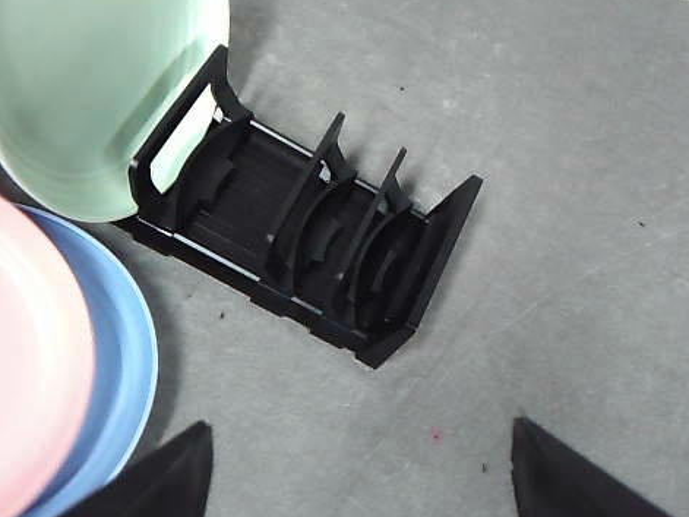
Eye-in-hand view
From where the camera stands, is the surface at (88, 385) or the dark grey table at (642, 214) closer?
surface at (88, 385)

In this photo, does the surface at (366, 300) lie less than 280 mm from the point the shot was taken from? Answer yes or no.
No

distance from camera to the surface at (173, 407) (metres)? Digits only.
0.387

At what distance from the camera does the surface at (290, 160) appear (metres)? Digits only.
0.463

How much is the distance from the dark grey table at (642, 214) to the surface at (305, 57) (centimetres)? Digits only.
30.2

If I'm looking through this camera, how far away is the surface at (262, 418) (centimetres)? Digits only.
39.7

